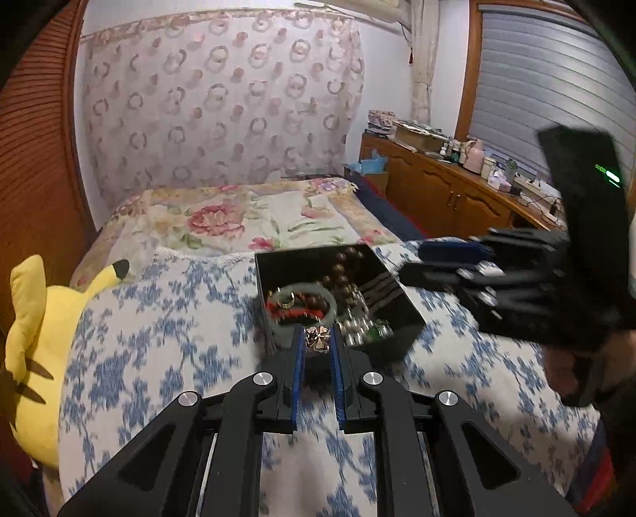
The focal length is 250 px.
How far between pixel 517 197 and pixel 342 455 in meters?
1.70

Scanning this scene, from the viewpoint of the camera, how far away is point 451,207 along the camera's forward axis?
4.400 ft

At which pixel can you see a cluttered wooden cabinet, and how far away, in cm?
[449, 195], 133.5 cm

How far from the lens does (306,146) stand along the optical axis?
1.89m

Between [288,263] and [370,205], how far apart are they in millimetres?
1040

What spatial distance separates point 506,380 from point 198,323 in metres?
0.35

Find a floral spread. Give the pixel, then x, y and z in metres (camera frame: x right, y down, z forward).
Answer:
(258,215), at (-0.254, -0.239, 1.019)

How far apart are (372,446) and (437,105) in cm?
232.1

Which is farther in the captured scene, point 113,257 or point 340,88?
point 340,88

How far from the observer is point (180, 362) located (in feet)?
0.64

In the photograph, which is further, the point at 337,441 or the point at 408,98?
the point at 408,98

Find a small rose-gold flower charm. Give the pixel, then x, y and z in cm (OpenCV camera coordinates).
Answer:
[318,341], at (0.0, 3.9, 13.2)

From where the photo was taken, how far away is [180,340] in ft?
0.70

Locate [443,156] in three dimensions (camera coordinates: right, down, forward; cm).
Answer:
(92.1, -83.4, 147.5)

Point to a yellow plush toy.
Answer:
(32,338)

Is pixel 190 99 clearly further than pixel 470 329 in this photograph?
Yes

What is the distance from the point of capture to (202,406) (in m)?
0.07

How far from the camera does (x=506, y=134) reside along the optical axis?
1.15 meters

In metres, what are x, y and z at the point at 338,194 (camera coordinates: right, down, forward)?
(0.109, -0.399, 1.240)

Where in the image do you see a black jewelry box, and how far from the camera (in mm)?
(398,342), 191 mm

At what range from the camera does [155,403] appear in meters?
0.16

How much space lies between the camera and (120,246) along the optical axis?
2.233 feet
